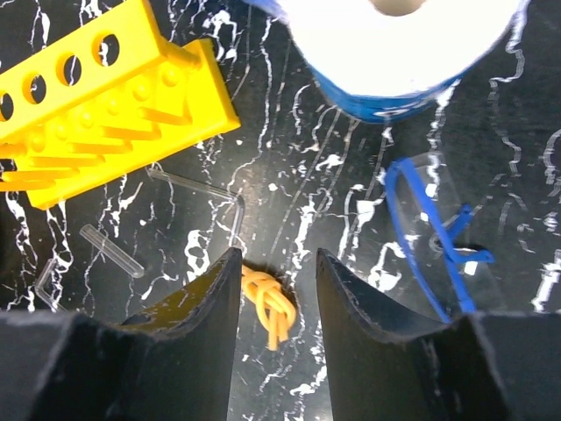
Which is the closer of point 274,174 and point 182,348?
point 182,348

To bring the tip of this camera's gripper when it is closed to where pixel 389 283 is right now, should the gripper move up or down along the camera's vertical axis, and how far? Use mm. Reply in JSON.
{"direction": "down", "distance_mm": 38}

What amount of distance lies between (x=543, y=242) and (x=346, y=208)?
14.7cm

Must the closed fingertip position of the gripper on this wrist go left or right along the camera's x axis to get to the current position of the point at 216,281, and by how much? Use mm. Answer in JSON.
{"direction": "left", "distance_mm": 18}

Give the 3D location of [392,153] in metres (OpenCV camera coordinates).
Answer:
(0.085, -0.048, 0.270)

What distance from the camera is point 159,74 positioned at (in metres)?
0.291

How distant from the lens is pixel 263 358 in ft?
1.061

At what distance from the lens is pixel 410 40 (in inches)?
6.35

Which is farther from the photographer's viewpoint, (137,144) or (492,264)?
(137,144)

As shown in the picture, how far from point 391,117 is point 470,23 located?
0.317 feet

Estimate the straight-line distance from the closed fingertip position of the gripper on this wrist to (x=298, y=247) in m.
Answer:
0.151

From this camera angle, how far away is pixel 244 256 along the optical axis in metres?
0.313

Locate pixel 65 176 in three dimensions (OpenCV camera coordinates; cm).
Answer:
(-20.4, -3.5, 31.7)

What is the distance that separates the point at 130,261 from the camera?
13.36 inches

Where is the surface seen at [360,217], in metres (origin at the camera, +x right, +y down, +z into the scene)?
(0.063, 0.003, 0.283)

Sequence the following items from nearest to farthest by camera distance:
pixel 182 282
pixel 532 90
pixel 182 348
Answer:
1. pixel 182 348
2. pixel 532 90
3. pixel 182 282

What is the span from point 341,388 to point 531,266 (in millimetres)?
244

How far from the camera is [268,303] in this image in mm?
292

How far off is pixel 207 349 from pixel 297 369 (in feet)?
0.873

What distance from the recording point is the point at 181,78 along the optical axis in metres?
0.287

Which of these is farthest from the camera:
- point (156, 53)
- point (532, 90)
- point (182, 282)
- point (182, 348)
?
point (182, 282)

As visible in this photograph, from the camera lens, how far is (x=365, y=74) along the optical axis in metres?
0.168

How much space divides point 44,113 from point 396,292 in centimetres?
29.6

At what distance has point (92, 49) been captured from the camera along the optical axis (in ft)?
0.717

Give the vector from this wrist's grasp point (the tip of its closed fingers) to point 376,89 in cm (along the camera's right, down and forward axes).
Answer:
(4.7, -8.1, 1.8)

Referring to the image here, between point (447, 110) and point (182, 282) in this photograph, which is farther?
point (182, 282)

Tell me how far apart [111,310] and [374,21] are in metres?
0.355
